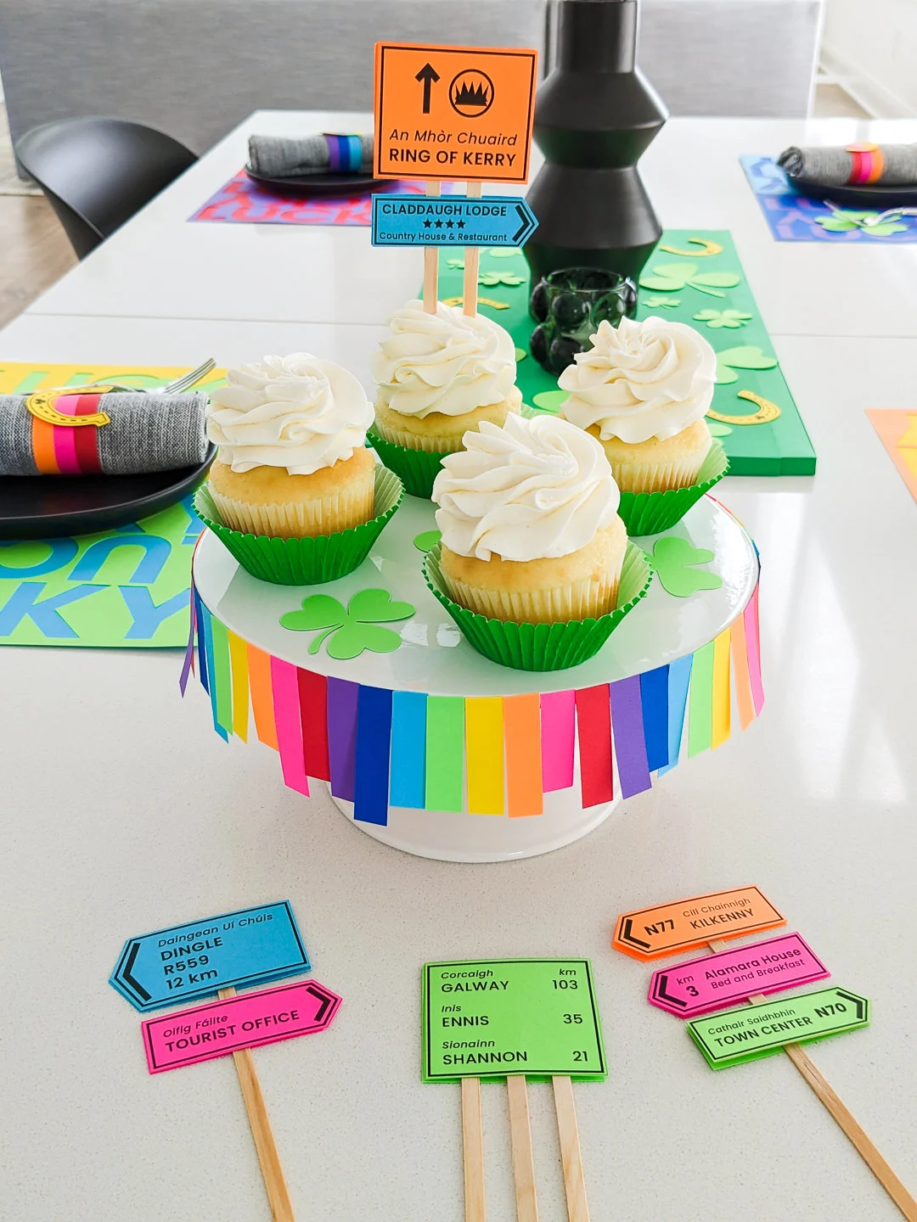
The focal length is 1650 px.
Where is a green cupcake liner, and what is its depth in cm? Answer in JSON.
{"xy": [543, 636], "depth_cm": 59.6}
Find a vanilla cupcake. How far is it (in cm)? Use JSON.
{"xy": [531, 524], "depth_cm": 60.6}
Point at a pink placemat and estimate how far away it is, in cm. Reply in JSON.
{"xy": [291, 207], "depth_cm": 148.7}
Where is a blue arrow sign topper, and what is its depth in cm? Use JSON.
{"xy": [209, 957], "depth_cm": 62.6}
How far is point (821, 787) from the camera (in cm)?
71.3
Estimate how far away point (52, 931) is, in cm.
64.4
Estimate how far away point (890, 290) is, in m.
1.247
